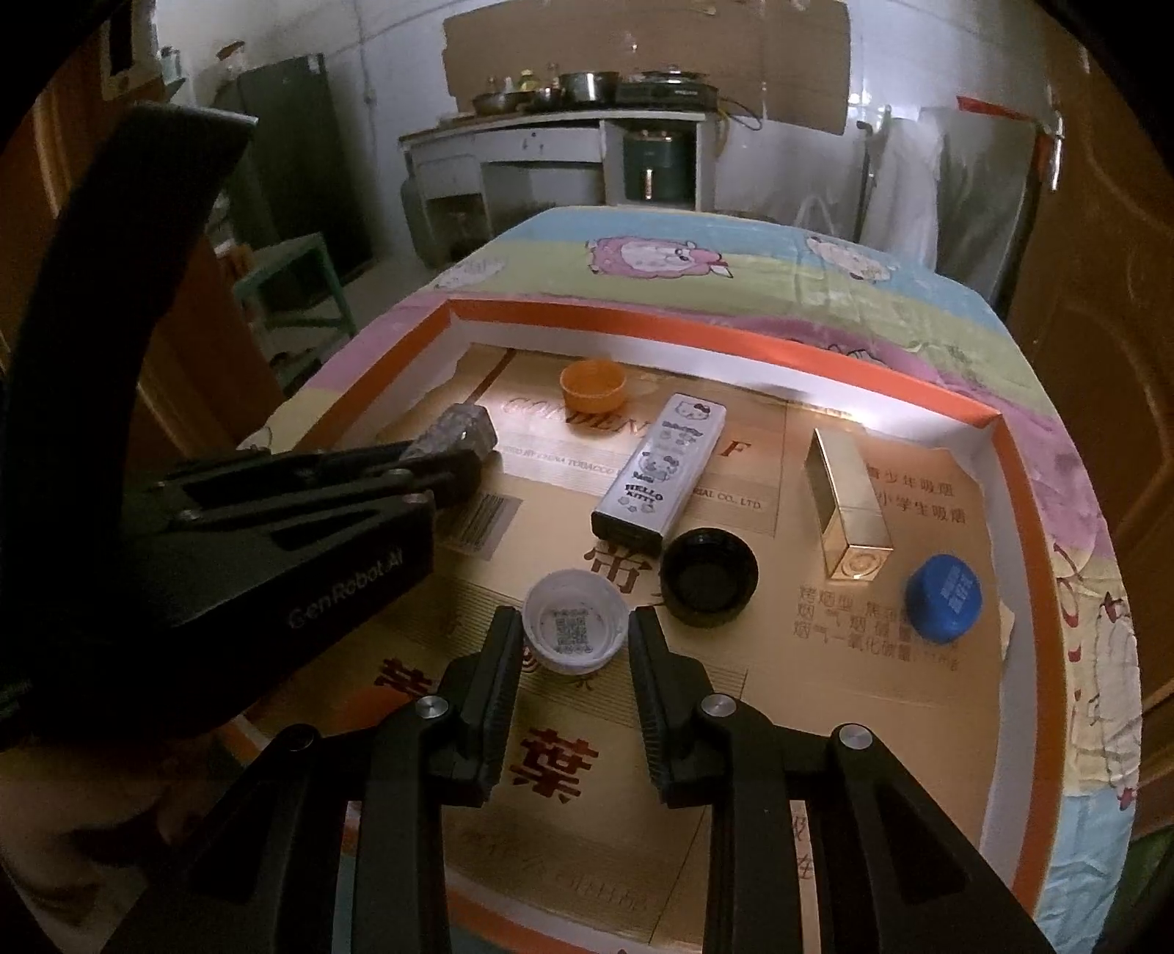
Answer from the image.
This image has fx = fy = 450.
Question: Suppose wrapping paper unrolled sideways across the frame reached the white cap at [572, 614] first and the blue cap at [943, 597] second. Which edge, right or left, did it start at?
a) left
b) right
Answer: a) left

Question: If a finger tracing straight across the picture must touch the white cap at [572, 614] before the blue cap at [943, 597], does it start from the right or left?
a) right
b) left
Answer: b) left

